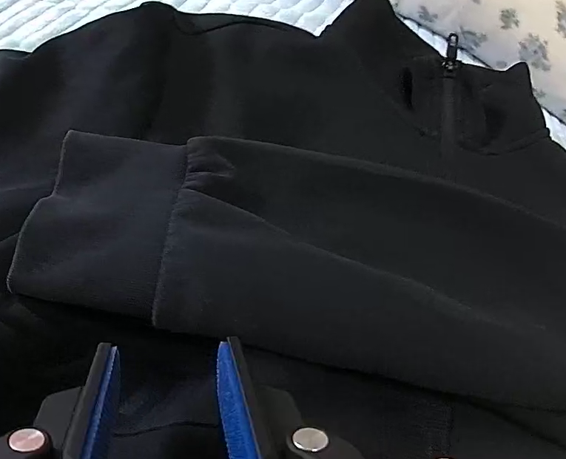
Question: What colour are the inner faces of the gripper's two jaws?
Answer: Bright blue

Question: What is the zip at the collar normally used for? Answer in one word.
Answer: Fastening

Question: Estimate the distance from the camera to the sweatshirt at (244, 92). No need to be exact.
Answer: 25 cm

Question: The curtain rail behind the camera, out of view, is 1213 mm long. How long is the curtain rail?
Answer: 1213 mm

Question: Compare the spot at (416, 186) with the spot at (166, 319): which one is closer to the camera?
Answer: the spot at (166, 319)

Question: Find the distance between the spot at (137, 202) and the camera. No need to be exact.
Answer: 17 cm

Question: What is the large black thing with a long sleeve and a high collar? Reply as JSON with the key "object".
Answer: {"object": "sweatshirt"}

Question: When you look at this picture and think about how far things are from the camera, which would you say is nearer, the spot at (421, 127) or the spot at (251, 161)?
Answer: the spot at (251, 161)

